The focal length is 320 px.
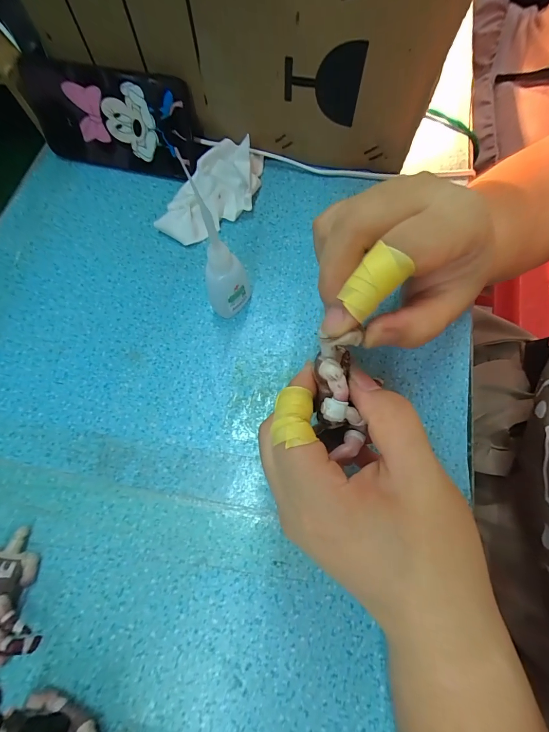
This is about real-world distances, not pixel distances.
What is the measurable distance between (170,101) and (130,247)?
0.403 ft

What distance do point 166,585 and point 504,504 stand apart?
0.282m

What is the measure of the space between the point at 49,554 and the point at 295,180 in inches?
14.10

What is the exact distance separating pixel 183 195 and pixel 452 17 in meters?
0.222

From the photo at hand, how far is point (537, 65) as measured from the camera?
56.8 cm

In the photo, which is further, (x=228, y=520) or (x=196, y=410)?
(x=196, y=410)

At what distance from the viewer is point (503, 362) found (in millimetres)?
399

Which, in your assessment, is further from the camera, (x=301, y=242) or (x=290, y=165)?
(x=290, y=165)

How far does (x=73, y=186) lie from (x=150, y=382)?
0.745 feet

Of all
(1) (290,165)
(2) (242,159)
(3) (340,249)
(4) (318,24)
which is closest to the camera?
(3) (340,249)

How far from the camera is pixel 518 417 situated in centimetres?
31.4

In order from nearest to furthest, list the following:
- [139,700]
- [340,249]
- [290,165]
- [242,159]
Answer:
[340,249] < [139,700] < [242,159] < [290,165]

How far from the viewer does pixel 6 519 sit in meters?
0.211

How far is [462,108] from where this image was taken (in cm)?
47.3

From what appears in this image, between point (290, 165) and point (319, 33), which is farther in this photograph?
point (290, 165)

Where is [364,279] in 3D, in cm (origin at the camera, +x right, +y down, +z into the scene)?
(3.5, -3.4, 12.5)

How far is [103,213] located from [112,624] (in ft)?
1.069

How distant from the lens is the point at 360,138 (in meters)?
0.277

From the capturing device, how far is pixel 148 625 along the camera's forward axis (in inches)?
7.45

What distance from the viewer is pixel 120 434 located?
0.751 ft

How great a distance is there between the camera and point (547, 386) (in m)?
0.228

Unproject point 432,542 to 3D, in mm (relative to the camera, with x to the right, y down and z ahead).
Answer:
(56, 63, 113)

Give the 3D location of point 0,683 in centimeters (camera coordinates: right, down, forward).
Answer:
(-15.6, 18.1, 18.0)
